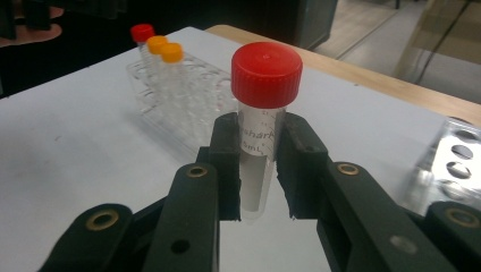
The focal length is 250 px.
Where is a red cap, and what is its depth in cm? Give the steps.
Position in the image: (266, 61)
Opposite edges: (231, 75), (300, 75)
Span in pixels = 300 - 231 = 69 px
Real span ≈ 1.9 cm
Depth = focal length × real span / span in pixels = 250 × 1.9 / 69 = 6.9 cm
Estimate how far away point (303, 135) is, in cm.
8.3
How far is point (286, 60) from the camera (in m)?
0.071
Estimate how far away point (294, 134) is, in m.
0.083
